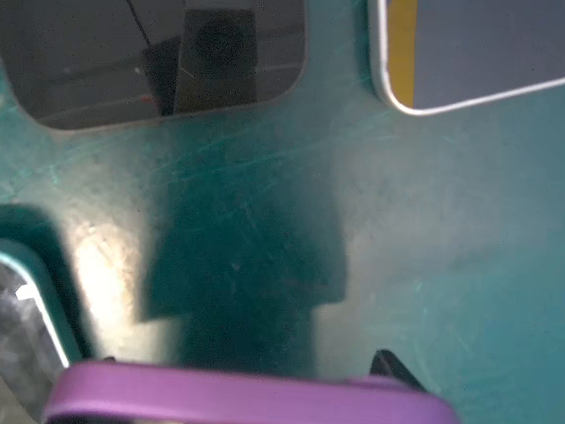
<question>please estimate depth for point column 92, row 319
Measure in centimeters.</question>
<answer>Roughly 10.1 cm.</answer>
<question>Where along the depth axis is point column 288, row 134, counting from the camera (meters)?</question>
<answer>It's about 0.090 m away.</answer>
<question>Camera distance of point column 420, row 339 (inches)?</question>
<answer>5.1 in, roughly.</answer>
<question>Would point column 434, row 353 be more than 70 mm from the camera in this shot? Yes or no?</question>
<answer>yes</answer>
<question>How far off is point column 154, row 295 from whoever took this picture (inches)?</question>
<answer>4.0 in or so.</answer>
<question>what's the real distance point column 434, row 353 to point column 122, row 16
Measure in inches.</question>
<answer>My estimate is 5.7 in.</answer>
